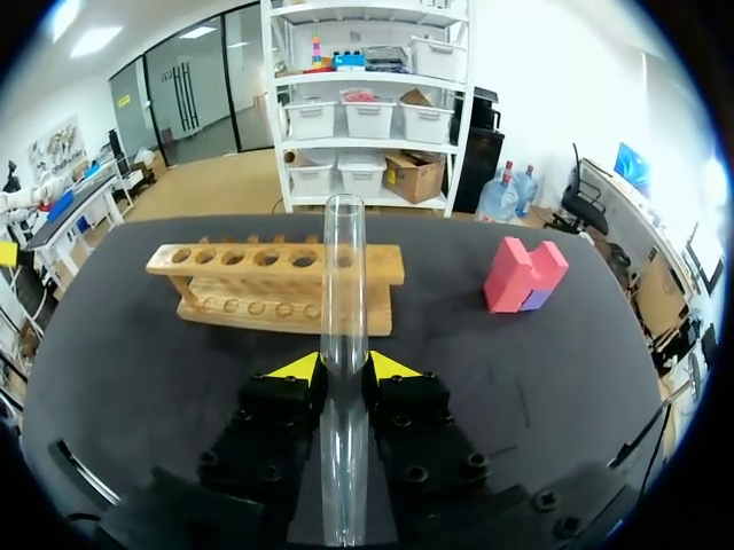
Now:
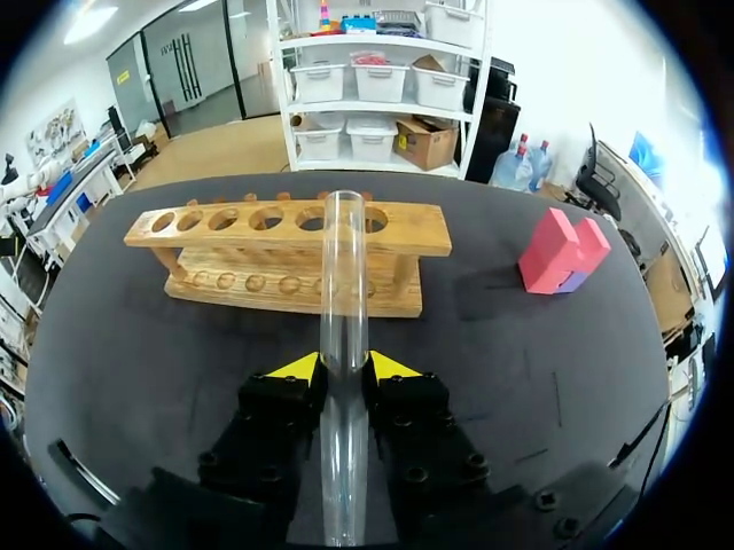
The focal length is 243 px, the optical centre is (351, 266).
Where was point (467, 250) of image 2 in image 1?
[433, 279]
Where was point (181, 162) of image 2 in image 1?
[178, 192]
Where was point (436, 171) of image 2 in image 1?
[424, 203]
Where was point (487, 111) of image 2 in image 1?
[473, 140]
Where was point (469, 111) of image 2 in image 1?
[454, 143]
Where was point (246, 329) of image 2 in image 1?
[247, 346]
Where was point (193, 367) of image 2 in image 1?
[201, 376]
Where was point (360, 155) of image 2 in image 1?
[351, 190]
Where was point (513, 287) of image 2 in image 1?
[477, 308]
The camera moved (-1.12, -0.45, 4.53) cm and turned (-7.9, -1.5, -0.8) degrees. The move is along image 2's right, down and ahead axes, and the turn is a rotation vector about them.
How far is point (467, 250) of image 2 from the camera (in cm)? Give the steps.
Match in image 1: (433, 279)
Lens distortion: too large to triangulate
Depth by eye ≈ 23.0 cm
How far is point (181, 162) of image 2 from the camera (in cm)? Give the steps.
Match in image 1: (178, 192)
Lens distortion: too large to triangulate
Depth by eye ≈ 210.2 cm
